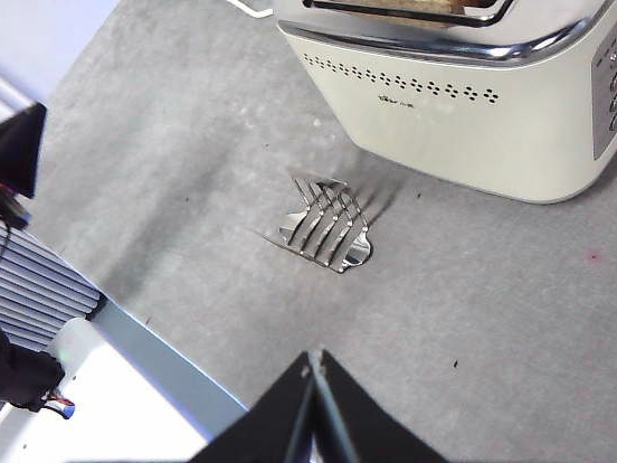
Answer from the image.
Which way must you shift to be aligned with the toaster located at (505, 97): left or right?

right

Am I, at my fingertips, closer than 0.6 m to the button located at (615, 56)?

Yep

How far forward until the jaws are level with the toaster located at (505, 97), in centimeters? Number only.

22

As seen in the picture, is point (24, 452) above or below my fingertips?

Below

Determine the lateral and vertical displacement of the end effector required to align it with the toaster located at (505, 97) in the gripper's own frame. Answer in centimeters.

11 to the right; 6 up

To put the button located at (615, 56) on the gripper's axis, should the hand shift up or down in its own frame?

up

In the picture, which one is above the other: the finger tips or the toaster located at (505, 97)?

The toaster located at (505, 97)

